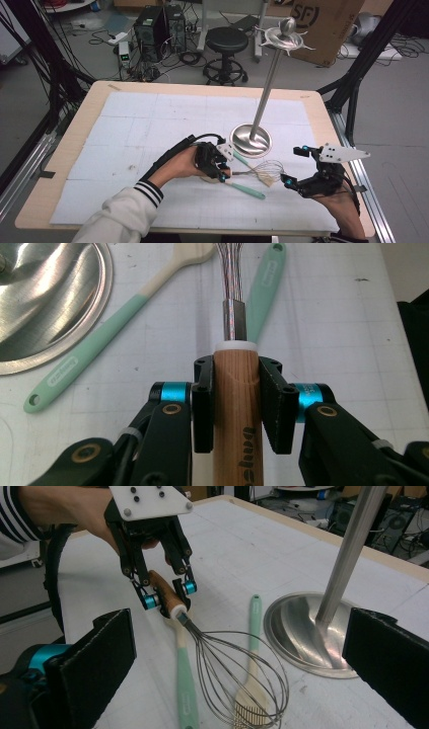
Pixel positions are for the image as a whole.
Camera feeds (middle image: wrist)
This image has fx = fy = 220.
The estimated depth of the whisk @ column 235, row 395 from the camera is 8 cm.
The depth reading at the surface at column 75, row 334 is 16 cm.
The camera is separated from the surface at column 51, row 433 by 14 cm.
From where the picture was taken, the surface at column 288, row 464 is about 14 cm away.
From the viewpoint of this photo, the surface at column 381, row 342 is 16 cm away.
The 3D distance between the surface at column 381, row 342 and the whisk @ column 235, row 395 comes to 15 cm.
